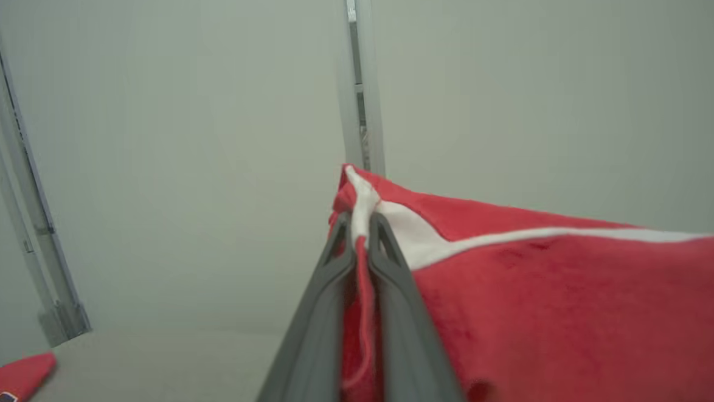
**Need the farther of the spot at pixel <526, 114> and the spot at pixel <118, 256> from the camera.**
the spot at pixel <118, 256>

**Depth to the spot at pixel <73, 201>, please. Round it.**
84 centimeters

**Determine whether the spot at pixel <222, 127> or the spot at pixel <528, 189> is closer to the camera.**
the spot at pixel <528, 189>

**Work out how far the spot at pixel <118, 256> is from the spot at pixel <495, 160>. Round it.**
103 centimeters

